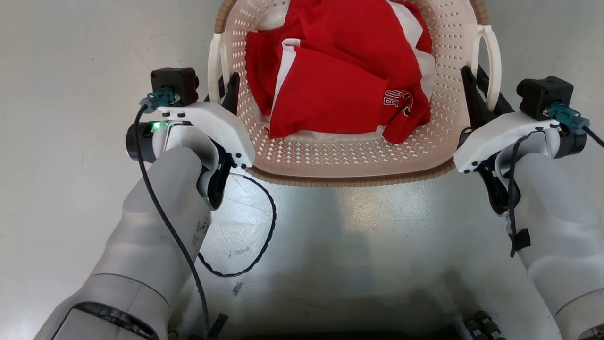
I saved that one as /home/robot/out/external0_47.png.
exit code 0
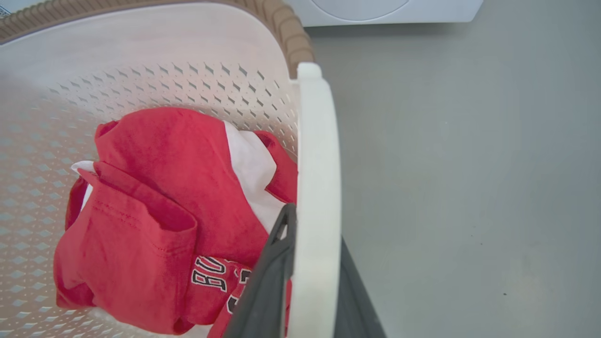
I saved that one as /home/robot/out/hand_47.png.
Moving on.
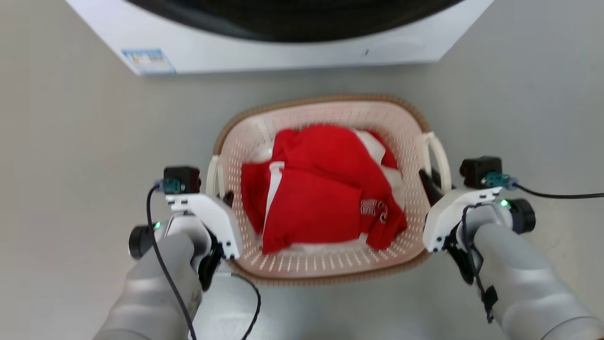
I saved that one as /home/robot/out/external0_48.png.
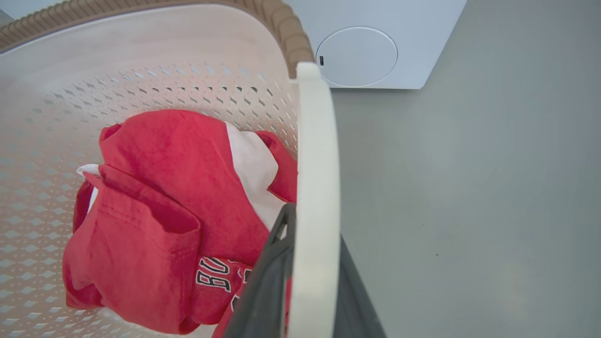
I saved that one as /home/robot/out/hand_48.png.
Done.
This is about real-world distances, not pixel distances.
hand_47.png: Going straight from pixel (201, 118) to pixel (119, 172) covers 0.07 m.
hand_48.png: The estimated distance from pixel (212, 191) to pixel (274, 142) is 0.05 m.
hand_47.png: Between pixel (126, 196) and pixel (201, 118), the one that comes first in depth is pixel (126, 196).
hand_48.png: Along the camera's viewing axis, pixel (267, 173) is 0.15 m out.
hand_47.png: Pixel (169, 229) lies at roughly 0.13 m from the camera.
